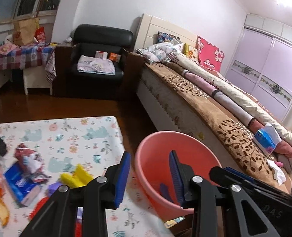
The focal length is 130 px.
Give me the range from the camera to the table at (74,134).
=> Depth: 28.8 cm.
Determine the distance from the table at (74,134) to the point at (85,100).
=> Just about 109.0 cm.
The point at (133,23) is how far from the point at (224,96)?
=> Just about 160.0 cm.
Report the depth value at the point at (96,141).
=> I'd estimate 29.5 cm.
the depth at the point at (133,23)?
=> That's 153.1 cm.
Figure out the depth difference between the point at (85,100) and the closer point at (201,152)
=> It's 91.6 cm deeper.
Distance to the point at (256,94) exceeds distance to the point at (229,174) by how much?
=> Roughly 188.2 cm farther from the camera.
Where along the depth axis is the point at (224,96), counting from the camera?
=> Around 78.4 cm.
